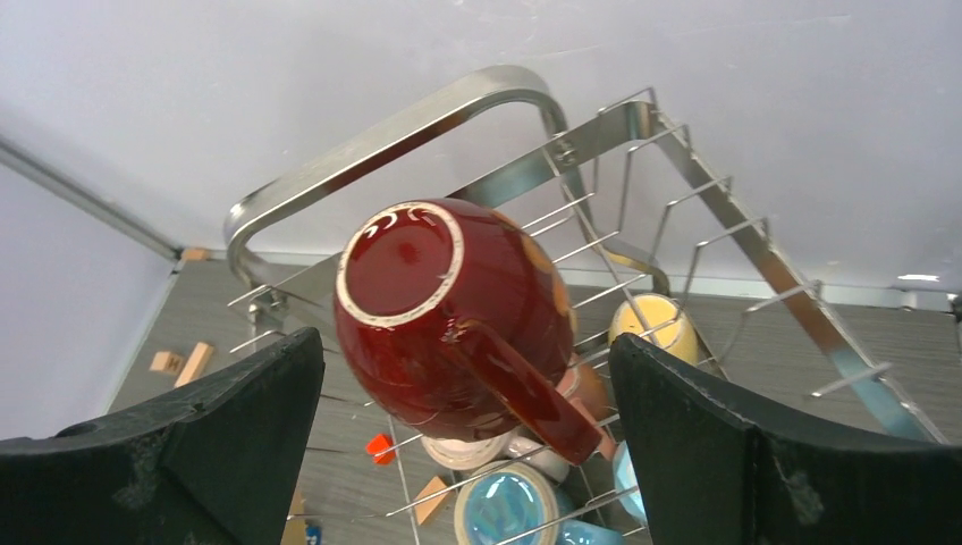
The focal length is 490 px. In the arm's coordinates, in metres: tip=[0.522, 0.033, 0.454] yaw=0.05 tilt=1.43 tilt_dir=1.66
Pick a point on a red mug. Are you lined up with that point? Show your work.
Red mug: at (455, 315)
Spot straight below the gripper: (495, 377)
Offset right in the picture ~ -0.011 m
Offset up in the picture ~ 0.020 m
Picture right, in the arm's axes = (cos(yaw), sin(yaw)) = (cos(0.05), sin(0.05)) = (0.999, 0.050)
Picture up, in the arm's axes = (-sin(yaw), cos(yaw)) = (-0.050, 0.999)
Move = offset right * picture right + offset up * picture up = -0.011 * (0.999, 0.050) + 0.020 * (-0.050, 0.999) = (-0.012, 0.019) m
New position = tip + move = (0.522, 0.033) + (-0.012, 0.019) = (0.510, 0.052) m
Distance to move = sqrt((-0.012)**2 + 0.019**2) = 0.022 m
Lined up (within 0.02 m)? 0.022 >= 0.02, so no
